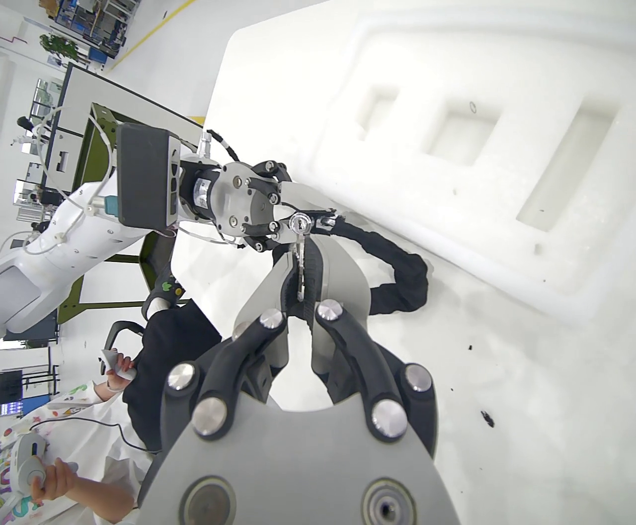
whats closer to the camera the white foam tray at (522,89) or point (173,100)
A. point (173,100)
B. the white foam tray at (522,89)
B. the white foam tray at (522,89)

Ranking point (459,477) and point (197,114) by distance from the camera, which comes out farther?
A. point (459,477)
B. point (197,114)
B. point (197,114)

Tell me the distance between point (503,235) and the white foam tray at (522,89).
A. 0.03 m
B. 0.06 m
C. 0.02 m
D. 0.12 m
D. 0.12 m

I wonder if point (69,384) is further away from the camera than point (402,322).
A. Yes
B. No
A. Yes

How far does point (289,290) lie from the point of view of this shot?
A. 0.07 m
B. 0.11 m
B. 0.11 m

From the camera's point of view, is point (503,235) more than 0.43 m away?
A. No
B. Yes
A. No

Tell me the distance between point (173,100) and point (197,114).
A. 0.66 m
B. 0.47 m
A. 0.66 m

What's the distance between point (402,322) and point (459,477)?
A. 0.16 m
B. 0.33 m
A. 0.16 m

